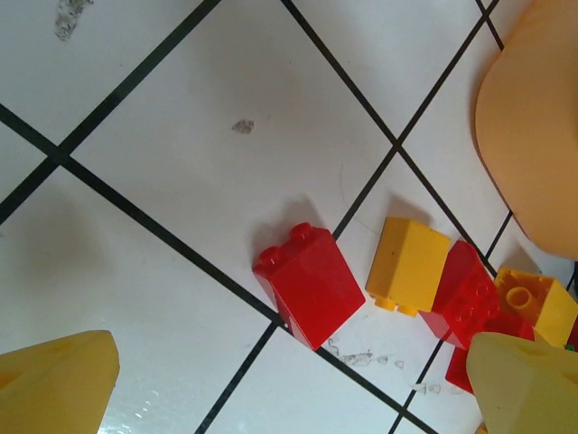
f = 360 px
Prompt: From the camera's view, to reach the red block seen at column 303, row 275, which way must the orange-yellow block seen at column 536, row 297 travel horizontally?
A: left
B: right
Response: A

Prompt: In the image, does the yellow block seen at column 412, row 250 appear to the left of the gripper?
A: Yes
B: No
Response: B

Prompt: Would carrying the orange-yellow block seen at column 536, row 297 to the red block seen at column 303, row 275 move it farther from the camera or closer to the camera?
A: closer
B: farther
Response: A

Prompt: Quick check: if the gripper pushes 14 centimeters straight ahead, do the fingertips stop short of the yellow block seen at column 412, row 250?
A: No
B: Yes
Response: A

